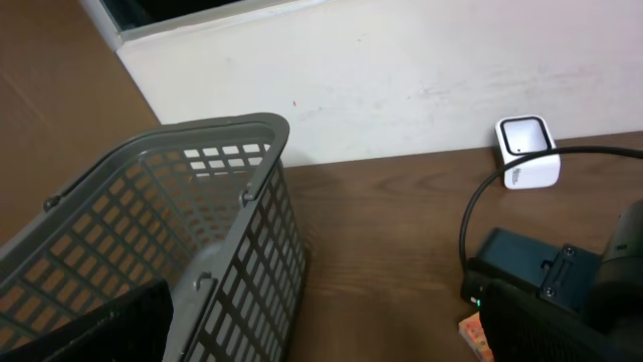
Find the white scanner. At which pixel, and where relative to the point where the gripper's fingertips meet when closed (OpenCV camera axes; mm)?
(525, 151), offset (362, -88, 485)

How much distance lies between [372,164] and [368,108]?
0.440 feet

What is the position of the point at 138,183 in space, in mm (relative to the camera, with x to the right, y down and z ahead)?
(-295, 3, 514)

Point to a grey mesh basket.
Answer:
(181, 231)

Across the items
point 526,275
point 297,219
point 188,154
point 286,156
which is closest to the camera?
point 526,275

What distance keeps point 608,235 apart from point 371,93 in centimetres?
46.5

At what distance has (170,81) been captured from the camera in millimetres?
724

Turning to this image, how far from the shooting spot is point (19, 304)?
1.146ft

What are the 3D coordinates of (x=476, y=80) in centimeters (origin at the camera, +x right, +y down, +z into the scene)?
(29.3, -19.4, 62.3)

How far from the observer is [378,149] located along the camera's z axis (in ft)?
2.497

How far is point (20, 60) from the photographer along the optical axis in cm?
51.1

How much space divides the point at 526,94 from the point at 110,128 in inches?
32.67

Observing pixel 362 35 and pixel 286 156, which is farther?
pixel 286 156

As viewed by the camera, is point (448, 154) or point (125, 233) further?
point (448, 154)

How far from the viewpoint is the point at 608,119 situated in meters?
0.633

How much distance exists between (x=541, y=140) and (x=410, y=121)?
24.3 centimetres

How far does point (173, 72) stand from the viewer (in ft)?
2.322

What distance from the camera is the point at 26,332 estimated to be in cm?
35.5

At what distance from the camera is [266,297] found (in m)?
0.380
